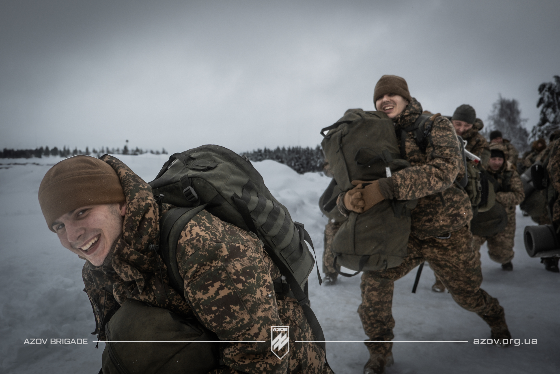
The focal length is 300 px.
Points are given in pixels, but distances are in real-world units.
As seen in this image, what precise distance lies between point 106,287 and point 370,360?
2.02 meters

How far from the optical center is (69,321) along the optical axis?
7.22 feet

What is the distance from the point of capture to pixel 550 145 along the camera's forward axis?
3809mm

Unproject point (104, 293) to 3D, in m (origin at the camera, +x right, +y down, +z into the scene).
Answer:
(-0.97, 0.59, 1.69)

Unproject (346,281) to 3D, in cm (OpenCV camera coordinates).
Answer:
(96, 135, 438)

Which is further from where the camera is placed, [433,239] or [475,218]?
[475,218]

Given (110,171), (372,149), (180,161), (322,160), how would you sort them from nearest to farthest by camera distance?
(110,171) < (180,161) < (372,149) < (322,160)

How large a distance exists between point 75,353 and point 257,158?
289 cm

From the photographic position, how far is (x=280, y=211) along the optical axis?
1.53 metres

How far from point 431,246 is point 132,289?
2.21m

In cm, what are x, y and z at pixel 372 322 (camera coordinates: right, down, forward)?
(75, 110, 246)

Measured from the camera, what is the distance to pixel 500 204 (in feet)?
14.3

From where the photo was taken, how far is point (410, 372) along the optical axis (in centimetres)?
242

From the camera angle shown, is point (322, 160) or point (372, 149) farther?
point (322, 160)

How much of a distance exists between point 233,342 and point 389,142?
5.72 feet

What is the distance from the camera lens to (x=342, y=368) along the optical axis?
2508mm

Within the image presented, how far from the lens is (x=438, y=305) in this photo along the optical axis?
11.7 ft

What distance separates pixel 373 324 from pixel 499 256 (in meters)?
3.46

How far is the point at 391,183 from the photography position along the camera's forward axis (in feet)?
7.02

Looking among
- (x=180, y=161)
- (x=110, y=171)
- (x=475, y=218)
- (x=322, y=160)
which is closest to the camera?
(x=110, y=171)

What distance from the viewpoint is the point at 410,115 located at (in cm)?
242

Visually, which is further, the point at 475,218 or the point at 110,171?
the point at 475,218

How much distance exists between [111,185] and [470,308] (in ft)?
9.25
